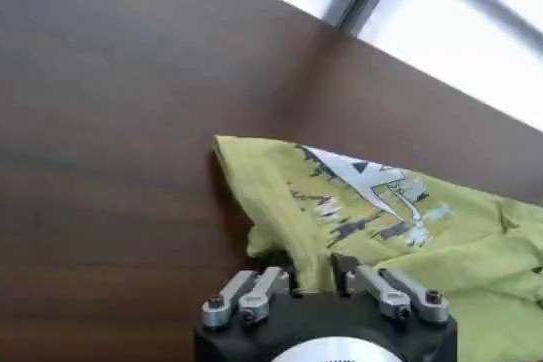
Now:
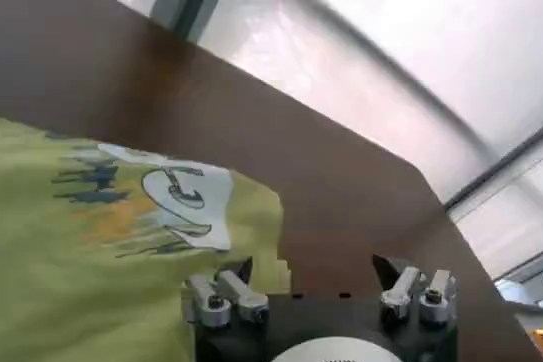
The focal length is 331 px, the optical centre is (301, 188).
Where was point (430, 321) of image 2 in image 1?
on the gripper
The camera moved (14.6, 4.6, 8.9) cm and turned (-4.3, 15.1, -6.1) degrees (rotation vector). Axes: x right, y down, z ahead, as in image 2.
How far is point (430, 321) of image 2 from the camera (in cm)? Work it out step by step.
Same point in image 1: it moves with the camera, so can't triangulate
Estimated depth ≈ 12.2 cm
